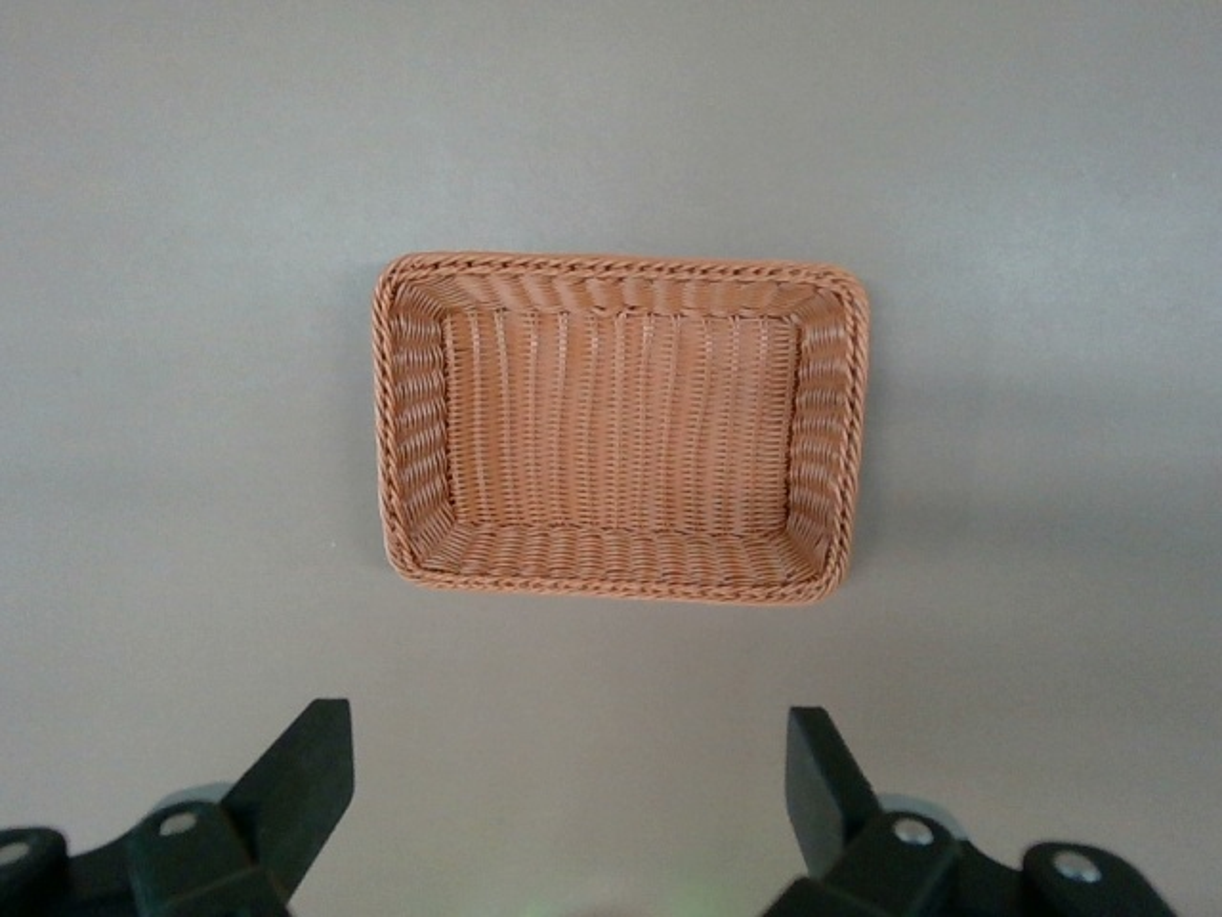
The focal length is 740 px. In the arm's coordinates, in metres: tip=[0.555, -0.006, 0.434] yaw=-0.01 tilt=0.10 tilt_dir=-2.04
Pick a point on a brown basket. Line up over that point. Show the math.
Brown basket: pixel (604, 425)
Where the gripper would land: (627, 449)
Error right in the picture ≈ -0.018 m
Error up in the picture ≈ 0.020 m
Picture right, in the arm's axes = (cos(yaw), sin(yaw)) = (cos(-0.01), sin(-0.01)) = (1.000, -0.010)
Picture up, in the arm's axes = (-sin(yaw), cos(yaw)) = (0.010, 1.000)
Move = error right × picture right + error up × picture up = -0.018 × (1.000, -0.010) + 0.020 × (0.010, 1.000) = (-0.018, 0.020) m
Goal = tip + move = (0.555, -0.006) + (-0.018, 0.020) = (0.537, 0.014) m
Length of the move = √((-0.018)² + 0.020²) = 0.027 m
Lined up before the move (within 0.02 m)? 0.027 ≥ 0.02, so no
